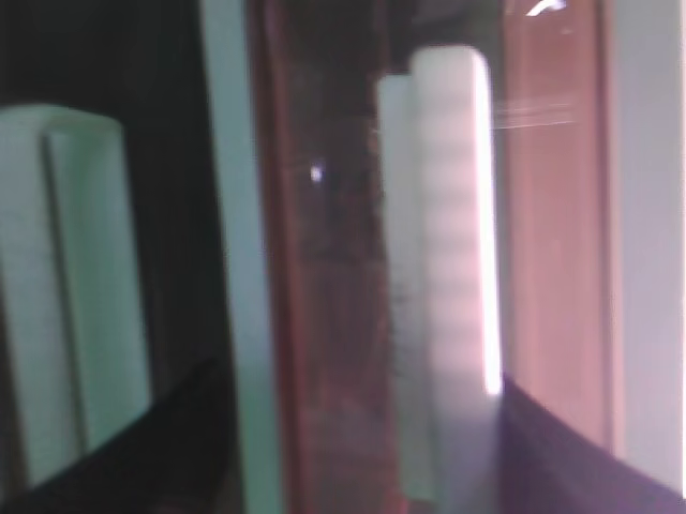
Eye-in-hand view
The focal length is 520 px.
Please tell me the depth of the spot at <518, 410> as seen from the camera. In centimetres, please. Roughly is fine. roughly 9 cm
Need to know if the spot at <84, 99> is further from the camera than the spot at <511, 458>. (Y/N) Y
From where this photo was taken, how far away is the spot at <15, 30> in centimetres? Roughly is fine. roughly 15 cm
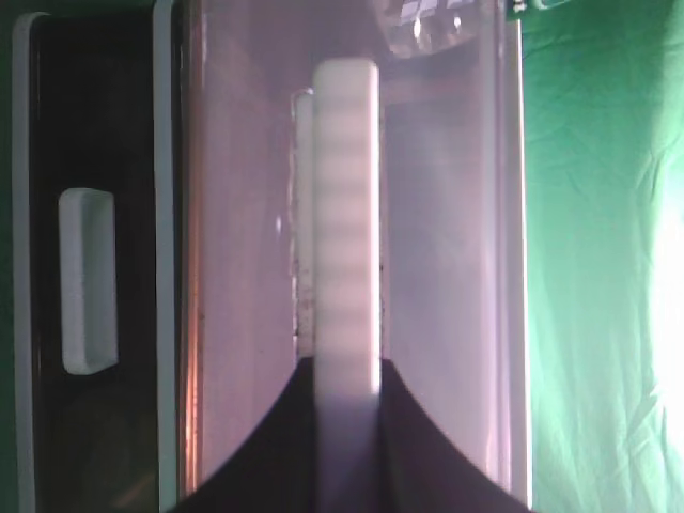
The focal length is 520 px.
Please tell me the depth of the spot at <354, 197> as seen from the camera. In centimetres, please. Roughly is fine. roughly 9 cm
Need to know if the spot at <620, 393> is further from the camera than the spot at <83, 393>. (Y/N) Y
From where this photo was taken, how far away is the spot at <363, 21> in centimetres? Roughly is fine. roughly 30 cm
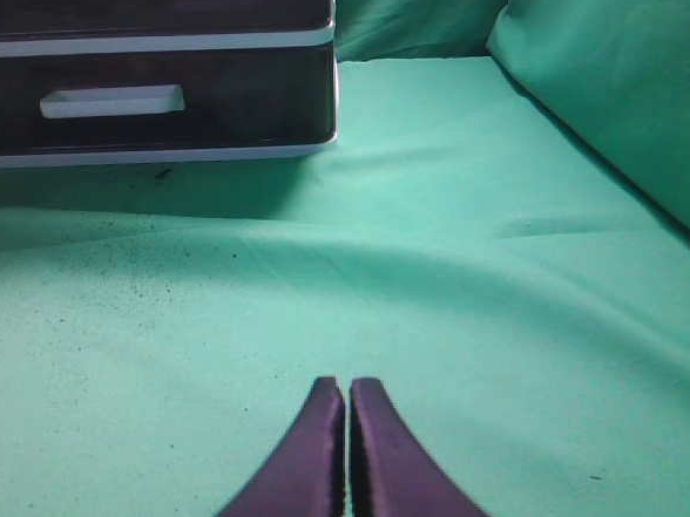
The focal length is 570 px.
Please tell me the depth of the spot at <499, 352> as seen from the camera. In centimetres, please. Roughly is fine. roughly 30 cm
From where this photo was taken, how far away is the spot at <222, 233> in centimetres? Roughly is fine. roughly 38 cm
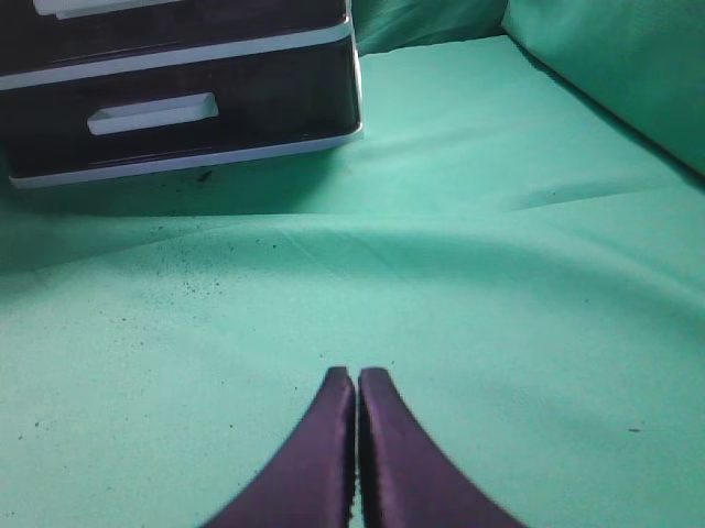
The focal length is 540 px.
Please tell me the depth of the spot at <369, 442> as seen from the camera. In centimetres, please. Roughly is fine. roughly 9 cm
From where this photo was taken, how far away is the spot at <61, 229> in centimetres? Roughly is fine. roughly 41 cm
